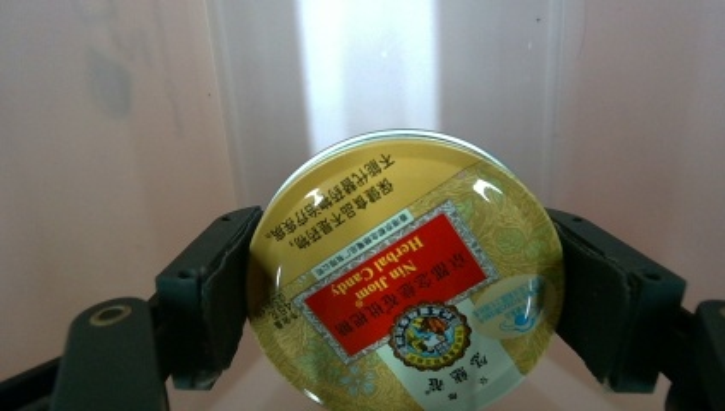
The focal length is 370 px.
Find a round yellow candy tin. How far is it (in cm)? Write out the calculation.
Location: (406, 285)
Edge pixels: (250, 269), (561, 269)
Size in pixels = 561 - 250 = 311 px
Physical size ~ 5.9 cm
Distance = focal length * physical size / size in pixels = 370 * 5.9 / 311 = 7.0 cm
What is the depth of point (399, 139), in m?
0.06
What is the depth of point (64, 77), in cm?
16.2
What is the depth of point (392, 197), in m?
0.06
